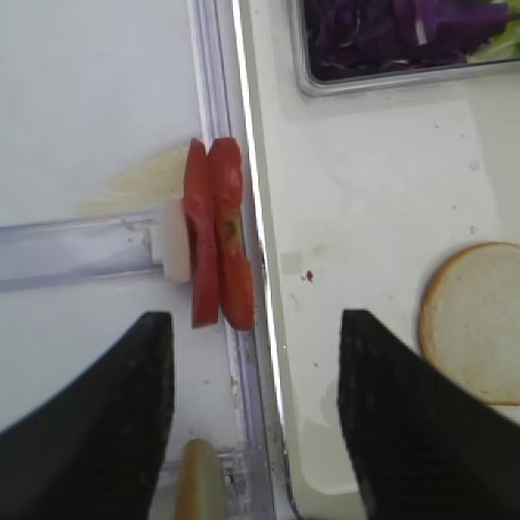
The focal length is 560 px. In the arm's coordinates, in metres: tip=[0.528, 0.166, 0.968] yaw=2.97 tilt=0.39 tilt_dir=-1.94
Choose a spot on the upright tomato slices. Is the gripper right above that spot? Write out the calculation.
Upright tomato slices: at (222, 234)
Going straight down, the gripper lands at: (230, 286)
Gap right in the picture ≈ -0.004 m
Gap up in the picture ≈ 0.024 m
Picture right, in the arm's axes = (cos(yaw), sin(yaw)) = (cos(2.97), sin(2.97)) = (-0.985, 0.171)
Picture up, in the arm's axes = (-sin(yaw), cos(yaw)) = (-0.171, -0.985)
Move = gap right · picture right + gap up · picture up = -0.004 · (-0.985, 0.171) + 0.024 · (-0.171, -0.985) = (0.000, -0.024) m
New position = tip + move = (0.528, 0.166) + (0.000, -0.024) = (0.528, 0.142) m
Length of the move = √(0.000² + (-0.024)²) = 0.024 m
Lined up (within 0.02 m)? 0.024 ≥ 0.02, so no
